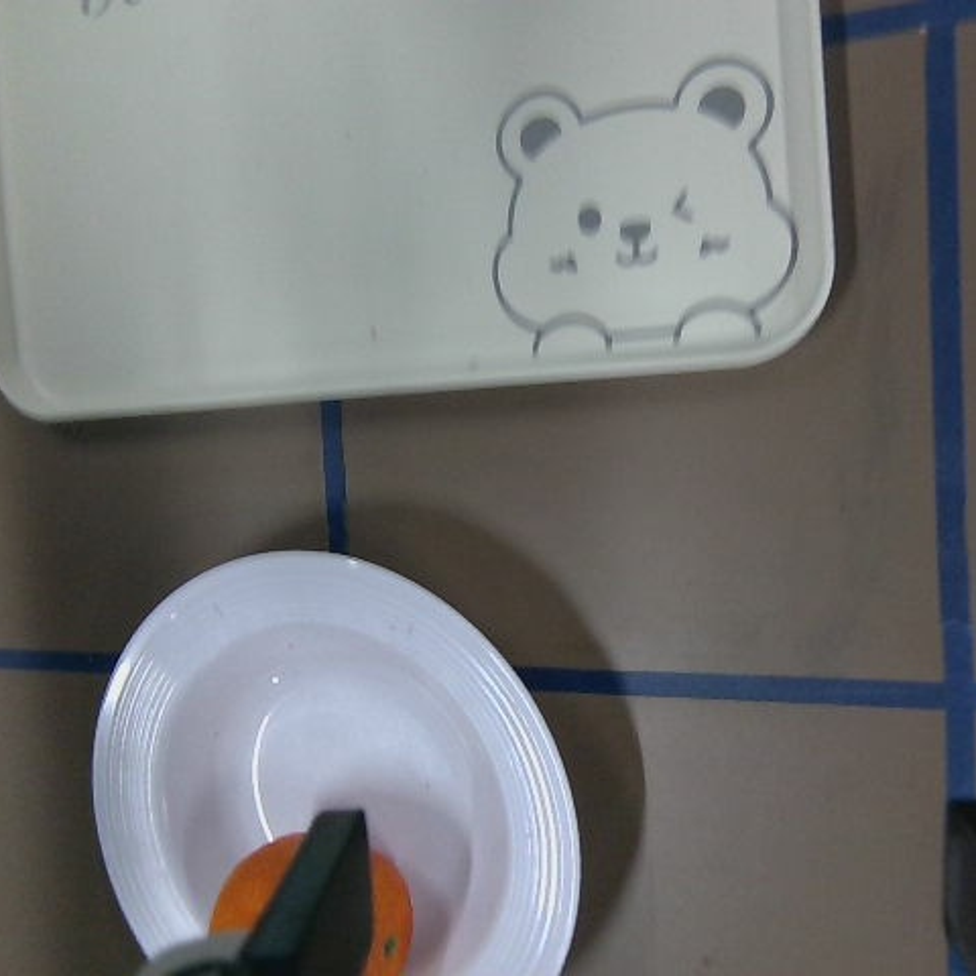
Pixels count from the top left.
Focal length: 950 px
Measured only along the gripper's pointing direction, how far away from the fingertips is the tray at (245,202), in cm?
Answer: Approx. 26.0 centimeters.
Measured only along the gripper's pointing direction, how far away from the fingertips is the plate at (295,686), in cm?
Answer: Approx. 24.0 centimeters.
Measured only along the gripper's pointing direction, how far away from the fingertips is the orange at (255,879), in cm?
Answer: Approx. 19.3 centimeters.
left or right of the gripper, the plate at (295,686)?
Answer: Left.
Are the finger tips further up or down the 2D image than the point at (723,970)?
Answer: Up.
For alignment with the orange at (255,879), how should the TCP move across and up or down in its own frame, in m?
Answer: 0.139 meters to the left; 0.115 meters down.
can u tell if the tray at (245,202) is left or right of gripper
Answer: Left.
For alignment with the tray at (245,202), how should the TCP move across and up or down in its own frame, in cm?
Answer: 15.6 centimeters to the left; 15.2 centimeters up.
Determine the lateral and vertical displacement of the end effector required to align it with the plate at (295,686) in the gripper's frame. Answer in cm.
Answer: 13.5 centimeters to the left; 5.4 centimeters down.
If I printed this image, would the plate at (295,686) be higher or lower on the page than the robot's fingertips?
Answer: Higher.
